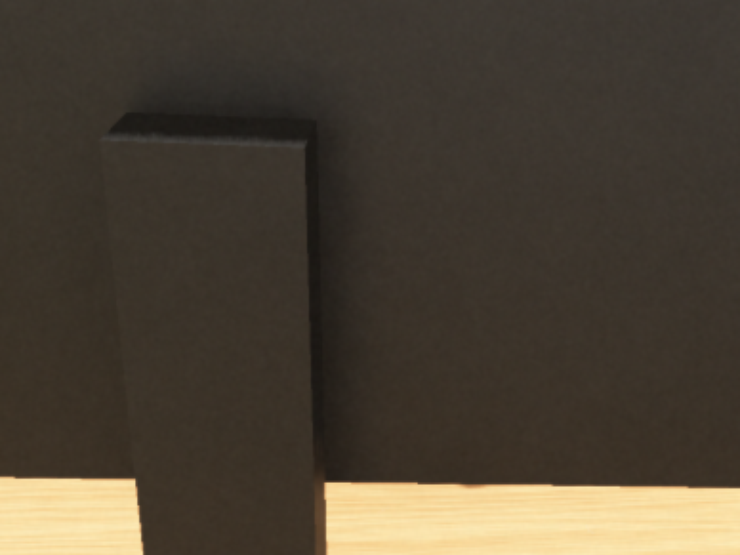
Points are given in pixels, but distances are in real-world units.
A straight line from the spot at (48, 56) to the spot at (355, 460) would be 162 millimeters long.
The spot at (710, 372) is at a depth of 360 millimeters.
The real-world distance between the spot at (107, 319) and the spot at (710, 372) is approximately 197 millimeters.
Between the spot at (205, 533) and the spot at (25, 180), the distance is 123 millimeters.
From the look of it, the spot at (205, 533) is 371 millimeters from the camera.
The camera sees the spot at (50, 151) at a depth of 346 millimeters.
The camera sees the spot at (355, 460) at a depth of 386 millimeters.
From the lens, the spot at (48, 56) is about 333 millimeters away.
